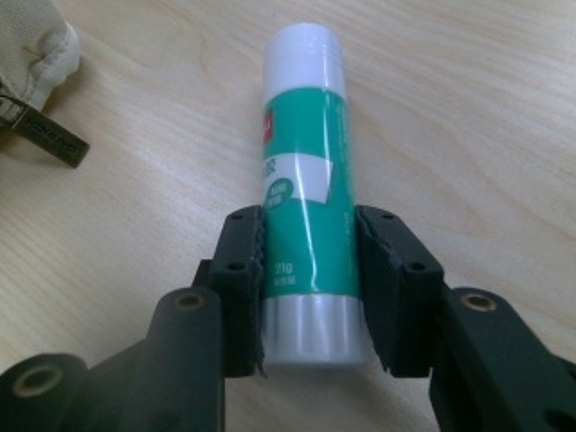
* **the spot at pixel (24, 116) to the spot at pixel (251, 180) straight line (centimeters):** 7.1
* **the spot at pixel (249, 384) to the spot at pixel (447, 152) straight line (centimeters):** 9.6
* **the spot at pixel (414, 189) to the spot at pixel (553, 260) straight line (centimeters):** 4.5
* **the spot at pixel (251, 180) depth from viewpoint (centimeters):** 12.7
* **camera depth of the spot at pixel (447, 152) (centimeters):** 13.3
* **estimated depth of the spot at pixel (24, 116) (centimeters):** 11.5
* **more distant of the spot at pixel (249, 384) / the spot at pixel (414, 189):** spot at pixel (414, 189)
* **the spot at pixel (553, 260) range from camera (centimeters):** 11.9
